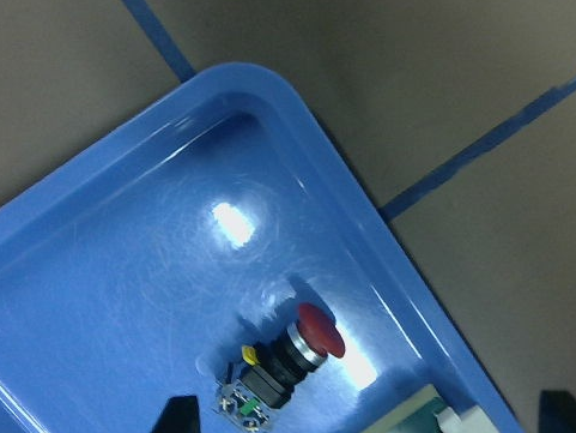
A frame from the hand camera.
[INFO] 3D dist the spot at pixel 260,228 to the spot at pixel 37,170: 122 millimeters
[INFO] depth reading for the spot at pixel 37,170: 304 millimeters
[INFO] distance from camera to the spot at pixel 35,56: 293 millimeters
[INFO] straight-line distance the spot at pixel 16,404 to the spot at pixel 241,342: 131 millimeters
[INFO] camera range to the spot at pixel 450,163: 320 millimeters
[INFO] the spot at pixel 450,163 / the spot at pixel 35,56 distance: 233 millimeters
